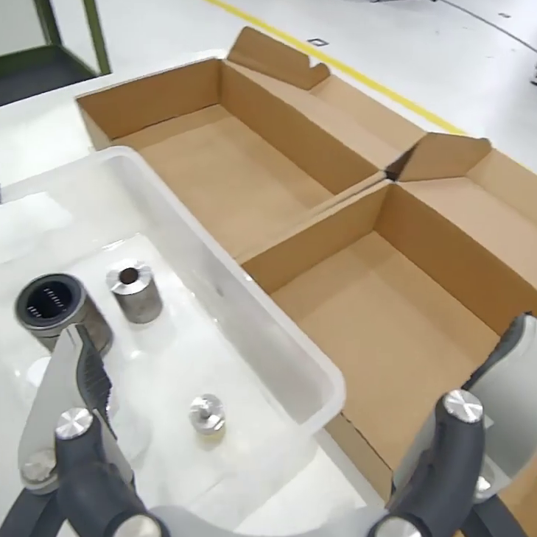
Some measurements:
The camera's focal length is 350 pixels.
<question>Before I go further, how long is the grey metal cylinder?
[A] 150 mm
[B] 242 mm
[C] 57 mm
[D] 92 mm</question>
<answer>[C]</answer>
<question>Would the grey metal cylinder go between two walls 17 mm apart?
[A] Yes
[B] No</question>
<answer>[B]</answer>
<question>How far is the small silver stud from where the picture was taken?
[A] 474 mm
[B] 249 mm</question>
<answer>[B]</answer>
<question>What's the distance to the black ringed bearing from the camera position?
[A] 277 mm
[B] 2453 mm
[C] 573 mm
[D] 1185 mm</question>
<answer>[A]</answer>
